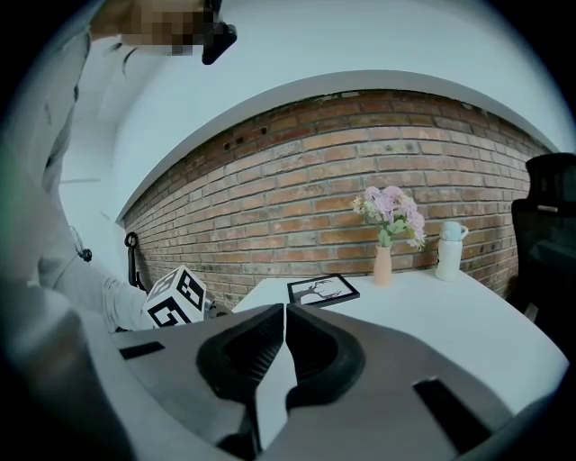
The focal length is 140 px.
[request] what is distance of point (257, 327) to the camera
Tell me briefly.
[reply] Looks like 75 millimeters.
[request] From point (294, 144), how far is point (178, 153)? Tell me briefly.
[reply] Just about 593 millimeters.
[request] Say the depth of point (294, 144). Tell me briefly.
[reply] Maybe 450 millimeters.
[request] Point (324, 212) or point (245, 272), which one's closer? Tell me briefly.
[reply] Point (324, 212), by the look of it.
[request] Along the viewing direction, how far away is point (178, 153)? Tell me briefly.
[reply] 524 millimeters from the camera.
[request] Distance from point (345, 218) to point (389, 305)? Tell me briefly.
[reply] Roughly 297 millimeters in a straight line.
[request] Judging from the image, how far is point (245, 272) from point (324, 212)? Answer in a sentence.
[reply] The distance is about 443 millimeters.
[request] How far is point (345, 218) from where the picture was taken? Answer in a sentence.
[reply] I'd say 446 millimeters.
